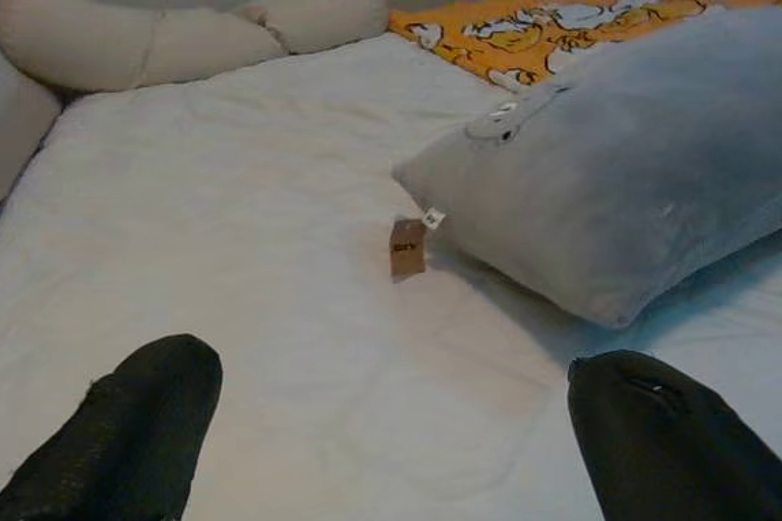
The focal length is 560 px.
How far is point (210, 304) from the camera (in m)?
0.484
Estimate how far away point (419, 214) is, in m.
0.567
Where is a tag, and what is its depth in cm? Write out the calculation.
Location: (407, 235)
Opposite edges: (407, 220), (407, 276)
Apparent size = 276 − 220 = 56 px
True size ≈ 4.8 cm
Distance = focal length × true size ÷ apparent size = 560 × 4.8 ÷ 56 = 48.0 cm
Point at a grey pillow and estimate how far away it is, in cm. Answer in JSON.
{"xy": [623, 176], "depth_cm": 33.6}
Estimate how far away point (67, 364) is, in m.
0.440
